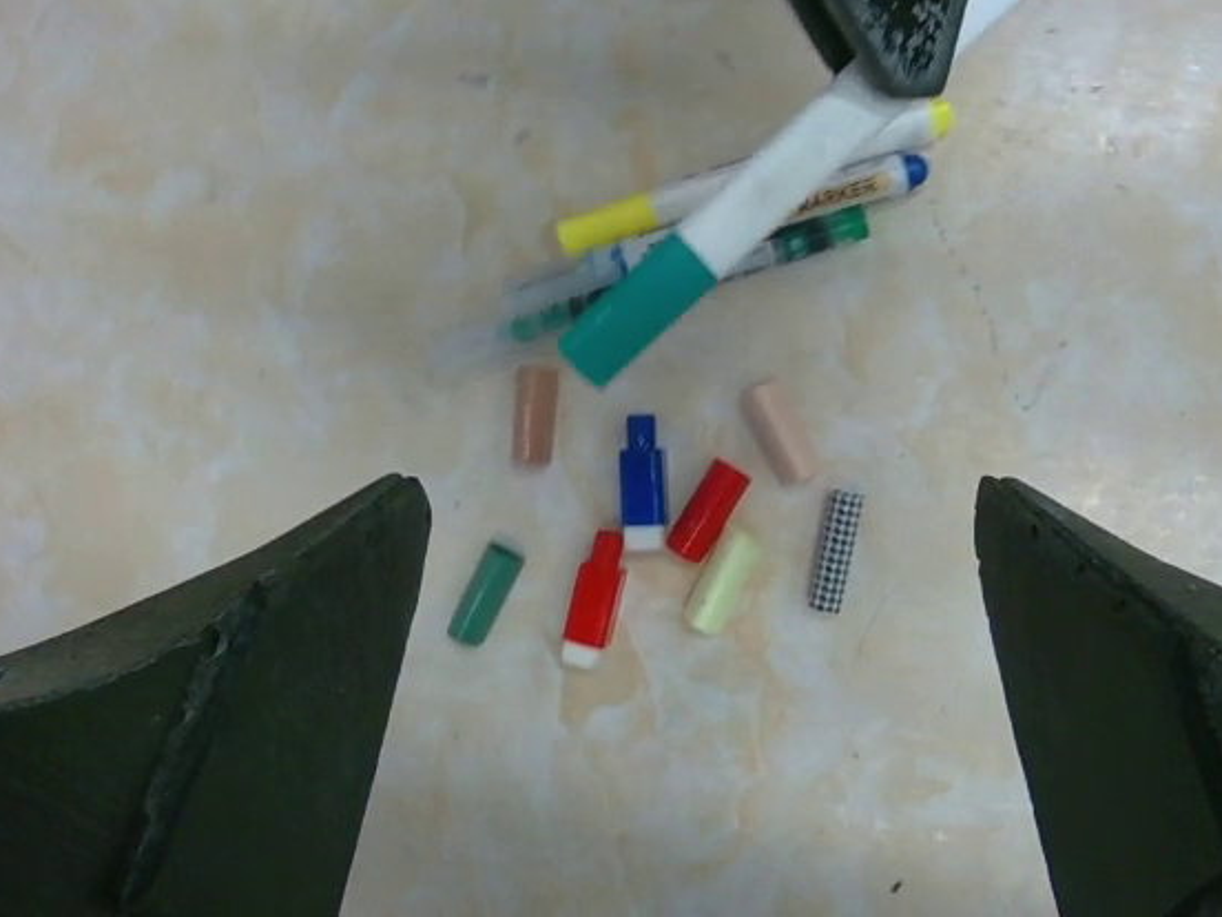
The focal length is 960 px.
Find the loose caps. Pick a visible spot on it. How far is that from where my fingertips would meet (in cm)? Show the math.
Where the fingertips would meet: pixel (697, 510), depth ≈ 14.9 cm
Loose caps: pixel (711, 510), depth ≈ 28.1 cm
Forward = object depth - fingertip depth = 28.1 - 14.9 = 13.2 cm
Right of the fingertips ≈ 0.4 cm
Down from the fingertips ≈ 1.7 cm
Distance = √(forward² + right² + down²) = √(13.2² + 0.4² + 1.7²) = 13.3 cm
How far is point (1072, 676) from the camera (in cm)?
11.1
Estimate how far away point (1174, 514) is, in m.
0.27
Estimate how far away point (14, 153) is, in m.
0.33
